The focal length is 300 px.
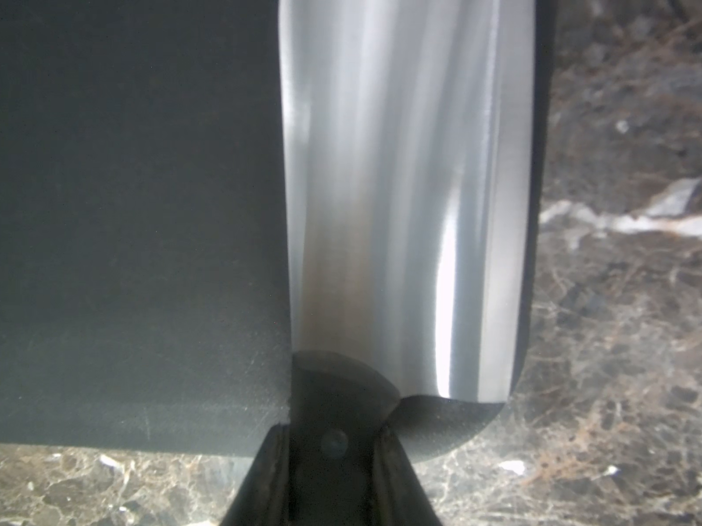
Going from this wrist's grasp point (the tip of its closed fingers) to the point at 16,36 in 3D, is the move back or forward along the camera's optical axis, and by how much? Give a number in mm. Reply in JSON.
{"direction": "back", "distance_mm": 19}

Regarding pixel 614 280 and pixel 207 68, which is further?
pixel 614 280

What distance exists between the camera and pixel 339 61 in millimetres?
79

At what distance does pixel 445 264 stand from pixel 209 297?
0.243 ft

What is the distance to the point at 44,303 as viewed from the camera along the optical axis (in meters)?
0.09

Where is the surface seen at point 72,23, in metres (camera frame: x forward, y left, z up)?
(0.075, 0.076, 0.062)

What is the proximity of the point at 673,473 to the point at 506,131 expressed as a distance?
132 millimetres

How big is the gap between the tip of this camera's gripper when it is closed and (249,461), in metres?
0.04

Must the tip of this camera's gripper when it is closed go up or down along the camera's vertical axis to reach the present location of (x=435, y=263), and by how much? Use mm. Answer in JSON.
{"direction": "up", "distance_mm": 52}

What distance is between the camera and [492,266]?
0.09m

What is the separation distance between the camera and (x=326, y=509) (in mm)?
61

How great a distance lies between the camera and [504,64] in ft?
0.27

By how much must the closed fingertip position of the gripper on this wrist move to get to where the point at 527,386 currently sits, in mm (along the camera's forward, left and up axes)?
(13, -68, 12)

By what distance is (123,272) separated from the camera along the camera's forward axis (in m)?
0.09

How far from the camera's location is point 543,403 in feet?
0.36

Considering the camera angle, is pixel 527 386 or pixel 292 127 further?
pixel 527 386

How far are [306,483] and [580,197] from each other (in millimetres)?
107

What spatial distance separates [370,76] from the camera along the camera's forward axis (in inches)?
3.18

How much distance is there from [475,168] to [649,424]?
0.352 ft

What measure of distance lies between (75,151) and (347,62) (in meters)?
0.08

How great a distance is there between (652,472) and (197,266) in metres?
0.17

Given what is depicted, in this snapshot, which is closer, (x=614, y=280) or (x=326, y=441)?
(x=326, y=441)

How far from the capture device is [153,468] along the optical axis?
109 millimetres

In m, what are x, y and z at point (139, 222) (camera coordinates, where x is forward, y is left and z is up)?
(0.086, 0.066, 0.012)

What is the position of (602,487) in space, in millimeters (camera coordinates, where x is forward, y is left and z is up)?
(116, -92, -77)
